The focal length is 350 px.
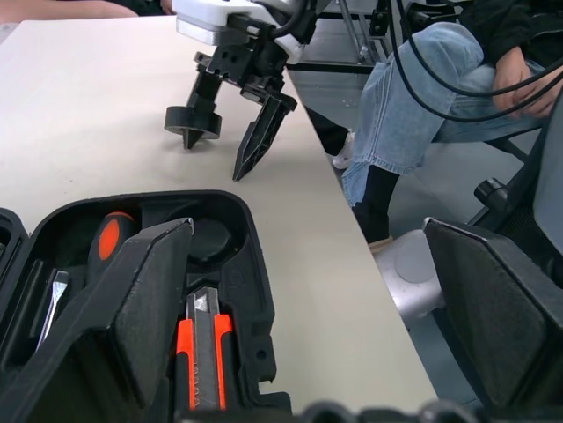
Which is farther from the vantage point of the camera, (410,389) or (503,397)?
(410,389)

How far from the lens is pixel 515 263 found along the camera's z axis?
6.9cm

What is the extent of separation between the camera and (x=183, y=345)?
6.88 inches

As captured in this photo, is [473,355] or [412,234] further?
[412,234]

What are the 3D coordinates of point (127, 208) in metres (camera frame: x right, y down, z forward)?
(-0.106, -0.004, 0.241)

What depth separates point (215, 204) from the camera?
243 mm

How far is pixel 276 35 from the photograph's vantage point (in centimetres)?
24.0

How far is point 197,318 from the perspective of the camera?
0.615ft

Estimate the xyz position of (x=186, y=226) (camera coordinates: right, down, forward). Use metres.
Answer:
(-0.027, 0.004, 0.101)

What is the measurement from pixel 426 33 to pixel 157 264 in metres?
0.91

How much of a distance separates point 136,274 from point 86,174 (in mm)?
272

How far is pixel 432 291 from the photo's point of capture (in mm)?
375

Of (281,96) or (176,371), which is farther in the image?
(281,96)

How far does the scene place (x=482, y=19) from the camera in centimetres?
79.7

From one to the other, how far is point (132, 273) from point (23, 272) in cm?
17.8

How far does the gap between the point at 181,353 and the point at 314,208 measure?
14.7 cm

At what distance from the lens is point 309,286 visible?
22.4 centimetres
